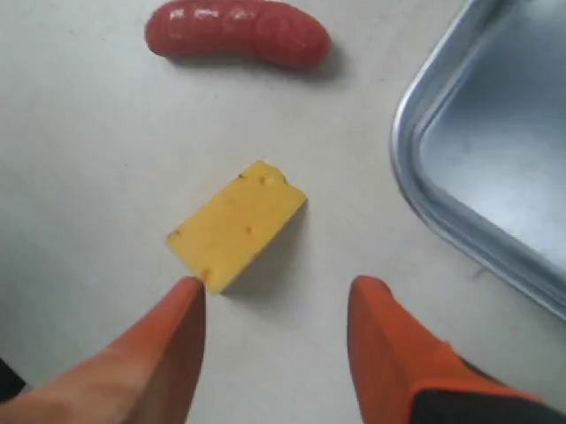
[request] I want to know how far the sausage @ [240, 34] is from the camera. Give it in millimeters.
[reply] Around 208 millimeters.
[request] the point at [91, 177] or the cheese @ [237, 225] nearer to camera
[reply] The cheese @ [237, 225].
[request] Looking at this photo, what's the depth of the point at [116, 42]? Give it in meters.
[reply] Around 0.25 meters.
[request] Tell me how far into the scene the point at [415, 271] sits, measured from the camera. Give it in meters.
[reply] Around 0.22 meters.
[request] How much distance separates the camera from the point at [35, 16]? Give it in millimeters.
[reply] Around 262 millimeters.
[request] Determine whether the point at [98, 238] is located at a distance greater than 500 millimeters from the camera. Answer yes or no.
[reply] No.
